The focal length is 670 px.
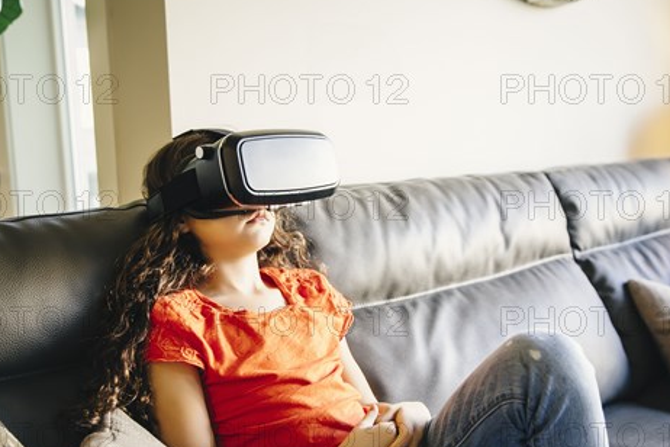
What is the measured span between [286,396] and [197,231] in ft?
0.98

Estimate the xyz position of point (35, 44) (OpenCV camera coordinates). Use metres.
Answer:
(-0.82, -0.49, 1.88)

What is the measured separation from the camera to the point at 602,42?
222 cm

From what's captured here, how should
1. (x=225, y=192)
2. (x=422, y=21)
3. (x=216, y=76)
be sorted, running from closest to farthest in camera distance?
(x=225, y=192) < (x=216, y=76) < (x=422, y=21)

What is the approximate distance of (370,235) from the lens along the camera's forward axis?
131 cm

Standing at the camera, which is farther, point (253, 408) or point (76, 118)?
point (76, 118)

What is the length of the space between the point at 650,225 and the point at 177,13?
138cm

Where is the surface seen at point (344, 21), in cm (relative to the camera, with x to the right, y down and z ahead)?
(2, -47, 157)

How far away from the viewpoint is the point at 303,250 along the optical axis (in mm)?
1224

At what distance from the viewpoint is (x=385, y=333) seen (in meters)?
1.26

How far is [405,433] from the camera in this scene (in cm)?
94

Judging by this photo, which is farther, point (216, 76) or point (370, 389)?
point (216, 76)

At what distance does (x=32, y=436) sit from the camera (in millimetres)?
895

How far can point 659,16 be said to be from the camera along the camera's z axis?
8.03ft

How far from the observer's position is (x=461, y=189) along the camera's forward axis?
5.02 feet

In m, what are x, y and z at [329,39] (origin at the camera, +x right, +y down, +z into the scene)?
(-0.01, -0.42, 1.55)

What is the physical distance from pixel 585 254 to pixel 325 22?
860 mm

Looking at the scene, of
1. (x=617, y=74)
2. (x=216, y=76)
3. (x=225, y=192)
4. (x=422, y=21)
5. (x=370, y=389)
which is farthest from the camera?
(x=617, y=74)

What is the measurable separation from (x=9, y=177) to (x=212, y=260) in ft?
3.75

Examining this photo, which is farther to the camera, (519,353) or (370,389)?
(370,389)

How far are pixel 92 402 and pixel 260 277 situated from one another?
1.15ft

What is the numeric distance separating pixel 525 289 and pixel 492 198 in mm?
225

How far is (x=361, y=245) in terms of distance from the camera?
129 cm
